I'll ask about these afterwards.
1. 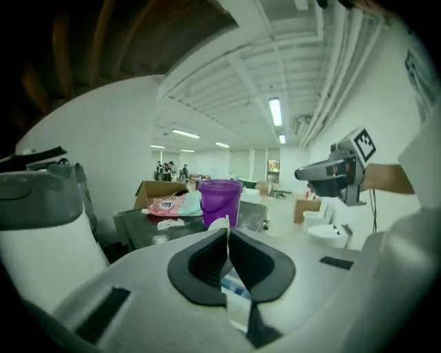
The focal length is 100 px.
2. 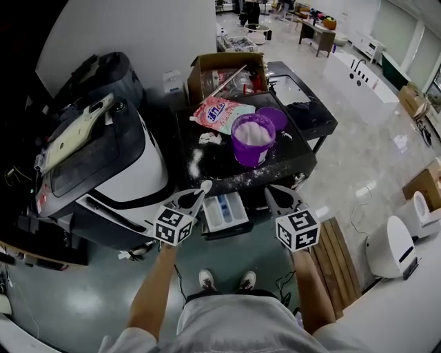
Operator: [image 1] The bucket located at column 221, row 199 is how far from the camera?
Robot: 0.32 m
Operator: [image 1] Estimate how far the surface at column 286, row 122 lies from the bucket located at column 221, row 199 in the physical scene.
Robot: 3.46 m
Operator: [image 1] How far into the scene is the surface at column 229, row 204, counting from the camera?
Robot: 0.33 m
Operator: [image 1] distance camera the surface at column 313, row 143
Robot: 3.36 m
